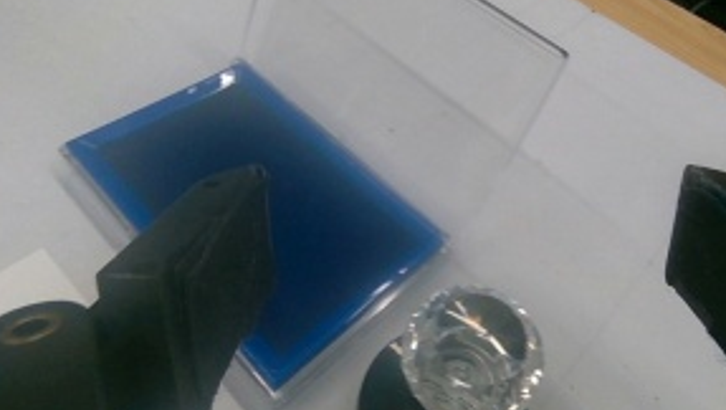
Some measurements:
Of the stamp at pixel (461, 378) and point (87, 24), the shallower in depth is the stamp at pixel (461, 378).
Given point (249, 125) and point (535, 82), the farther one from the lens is point (249, 125).
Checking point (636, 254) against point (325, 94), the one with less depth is point (636, 254).
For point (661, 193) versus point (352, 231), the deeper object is point (661, 193).
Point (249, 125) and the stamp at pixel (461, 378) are 15.6 cm apart.
